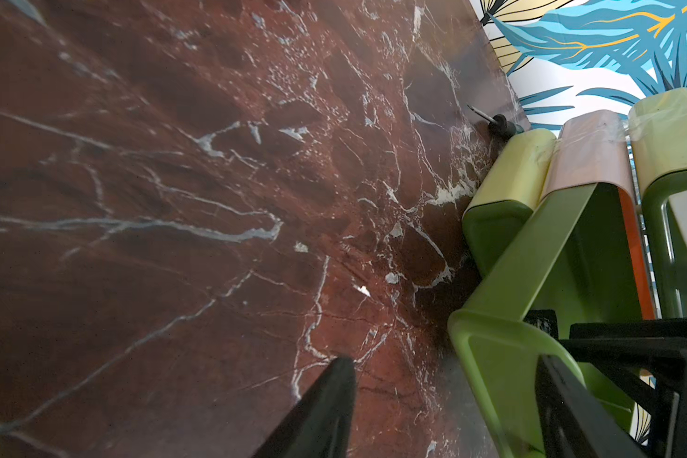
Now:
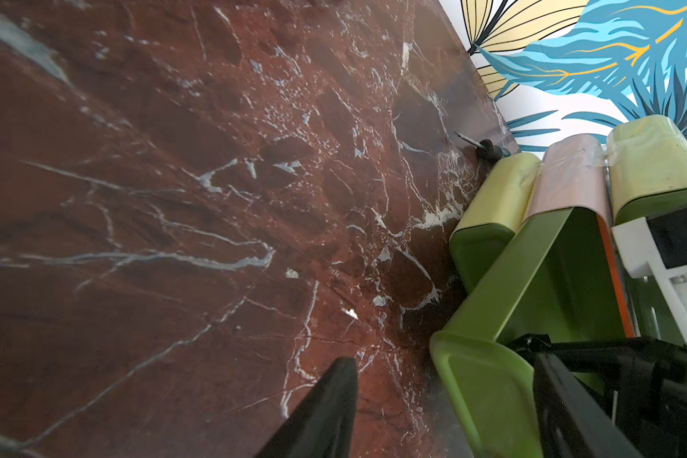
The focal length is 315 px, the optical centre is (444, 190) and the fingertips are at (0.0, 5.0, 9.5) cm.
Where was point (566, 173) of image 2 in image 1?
[586, 149]
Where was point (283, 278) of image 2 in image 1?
[291, 251]
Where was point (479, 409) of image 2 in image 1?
[497, 389]
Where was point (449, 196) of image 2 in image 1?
[461, 172]
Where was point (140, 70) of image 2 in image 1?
[128, 15]
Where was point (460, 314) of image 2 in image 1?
[481, 293]
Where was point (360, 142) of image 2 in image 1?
[370, 111]
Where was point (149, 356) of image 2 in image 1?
[148, 332]
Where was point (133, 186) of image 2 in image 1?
[124, 146]
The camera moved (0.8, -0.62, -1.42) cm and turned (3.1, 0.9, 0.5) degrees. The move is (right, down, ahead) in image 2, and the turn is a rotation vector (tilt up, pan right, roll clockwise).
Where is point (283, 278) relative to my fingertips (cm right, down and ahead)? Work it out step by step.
In image 1: (291, 251)
Lens distortion: small
With the camera's turn undone = (291, 251) rotated by (-3.1, -0.9, -0.5) degrees = (284, 271)
Parallax in y = 271 - 278 = -7 px, too small to triangulate
Depth by eye ~ 16.8 cm
Right of the camera ~ -8.6 cm
Down from the camera ~ 4.4 cm
From the fingertips = (right, down, depth) - fingertips = (-8.6, 4.4, 16.8) - (0.0, 5.0, 9.5) = (-8.6, -0.6, 7.3) cm
Between the fingers? no
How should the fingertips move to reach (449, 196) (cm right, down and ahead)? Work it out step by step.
In image 1: (461, 172)
Lens distortion: small
With the camera's turn undone = (461, 172) rotated by (-3.1, -0.9, -0.5) degrees = (456, 189)
Parallax in x = 456 - 449 = 7 px, too small to triangulate
Depth by eye ~ 35.1 cm
Right of the camera = (x - centre x) * depth / focal length = (449 - 444) * 35.1 / 315 = 0.6 cm
Down from the camera = (y - centre y) * depth / focal length = (196 - 190) * 35.1 / 315 = 0.7 cm
From the fingertips = (right, down, depth) - fingertips = (0.6, 0.7, 35.1) - (0.0, 5.0, 9.5) = (0.6, -4.3, 25.6) cm
Between the fingers? no
